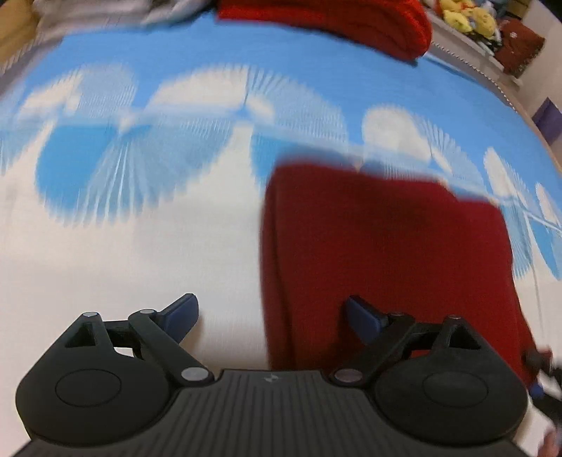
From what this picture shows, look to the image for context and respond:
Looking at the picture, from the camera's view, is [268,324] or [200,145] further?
[200,145]

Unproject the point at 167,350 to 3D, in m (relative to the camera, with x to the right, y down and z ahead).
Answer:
(-0.033, 0.036, 0.072)

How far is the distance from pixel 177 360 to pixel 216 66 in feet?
1.43

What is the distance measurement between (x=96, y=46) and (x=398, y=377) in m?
0.70

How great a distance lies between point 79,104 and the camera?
28.0 centimetres

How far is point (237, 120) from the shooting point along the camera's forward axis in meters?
0.30

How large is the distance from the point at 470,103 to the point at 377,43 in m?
0.33

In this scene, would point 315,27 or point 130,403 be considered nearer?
point 130,403

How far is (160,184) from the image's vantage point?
0.24 metres

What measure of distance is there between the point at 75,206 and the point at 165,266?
0.13m

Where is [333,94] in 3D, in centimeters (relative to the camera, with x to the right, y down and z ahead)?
(9.7, -23.0, 37.7)

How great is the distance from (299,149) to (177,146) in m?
0.14

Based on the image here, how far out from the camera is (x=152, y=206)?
23.3 centimetres

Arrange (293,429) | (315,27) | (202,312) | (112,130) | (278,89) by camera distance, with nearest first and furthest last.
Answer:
(293,429) < (202,312) < (112,130) < (278,89) < (315,27)

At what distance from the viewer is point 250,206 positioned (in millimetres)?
252

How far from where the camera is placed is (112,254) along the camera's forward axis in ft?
0.67

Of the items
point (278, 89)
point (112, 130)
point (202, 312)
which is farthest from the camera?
point (278, 89)

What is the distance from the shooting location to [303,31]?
1.638 ft

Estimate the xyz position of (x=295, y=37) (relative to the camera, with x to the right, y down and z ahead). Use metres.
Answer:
(0.048, -0.448, 0.470)

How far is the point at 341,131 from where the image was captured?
333 millimetres

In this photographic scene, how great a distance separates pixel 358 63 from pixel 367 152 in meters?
0.31

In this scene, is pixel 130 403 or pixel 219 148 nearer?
pixel 130 403

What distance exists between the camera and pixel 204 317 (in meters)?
0.20
